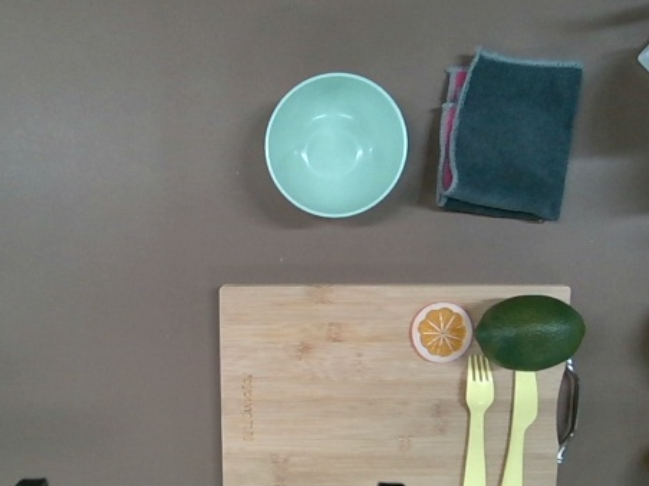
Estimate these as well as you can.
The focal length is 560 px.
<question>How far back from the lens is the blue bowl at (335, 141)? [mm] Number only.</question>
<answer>510</answer>
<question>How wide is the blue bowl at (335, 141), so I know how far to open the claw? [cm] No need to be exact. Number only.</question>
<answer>12</answer>
